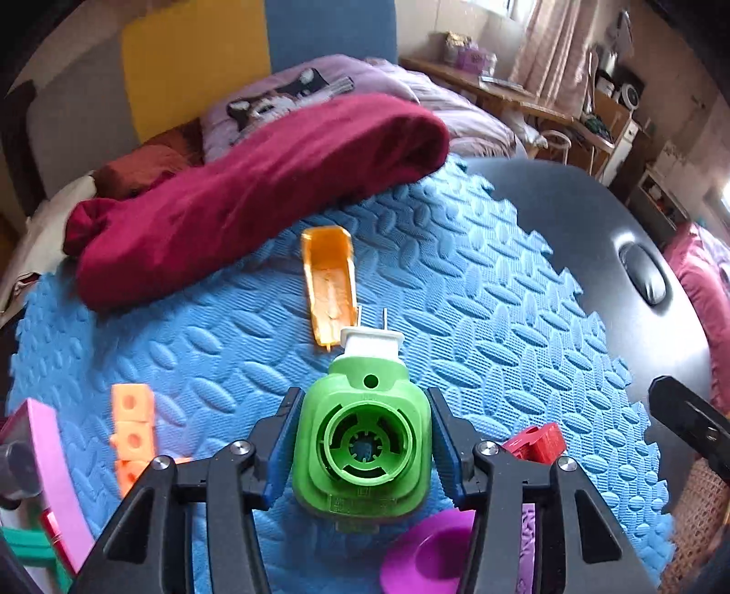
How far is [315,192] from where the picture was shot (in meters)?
0.172

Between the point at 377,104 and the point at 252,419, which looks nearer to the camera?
the point at 252,419

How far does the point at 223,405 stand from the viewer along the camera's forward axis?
130 millimetres

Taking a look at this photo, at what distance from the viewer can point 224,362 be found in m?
0.141

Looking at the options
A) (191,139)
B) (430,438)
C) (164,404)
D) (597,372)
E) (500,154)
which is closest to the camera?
(430,438)

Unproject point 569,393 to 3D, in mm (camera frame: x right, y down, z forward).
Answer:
(137, 49, 144)

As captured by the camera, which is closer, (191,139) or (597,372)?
(597,372)

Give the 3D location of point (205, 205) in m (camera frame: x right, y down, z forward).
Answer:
(-0.105, -0.076, 0.155)

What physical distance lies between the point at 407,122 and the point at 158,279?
0.647 feet

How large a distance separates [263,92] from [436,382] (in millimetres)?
631

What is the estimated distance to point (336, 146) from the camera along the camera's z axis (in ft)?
0.519

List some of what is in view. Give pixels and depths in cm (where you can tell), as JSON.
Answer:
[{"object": "small red plastic block", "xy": [539, 441], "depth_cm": 9.8}, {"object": "magenta round dish", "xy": [429, 554]}, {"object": "orange plastic scoop-shaped tray", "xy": [329, 283], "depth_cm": 15.7}, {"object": "blue textured foam mat", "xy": [479, 292], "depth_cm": 17.7}, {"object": "dark red folded cloth", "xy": [256, 192], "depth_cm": 15.8}]

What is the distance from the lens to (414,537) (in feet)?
0.300

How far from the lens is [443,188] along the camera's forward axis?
237mm

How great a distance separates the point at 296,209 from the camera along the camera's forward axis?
0.177m

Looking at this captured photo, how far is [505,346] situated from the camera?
15.8 cm

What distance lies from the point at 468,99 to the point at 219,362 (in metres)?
0.938
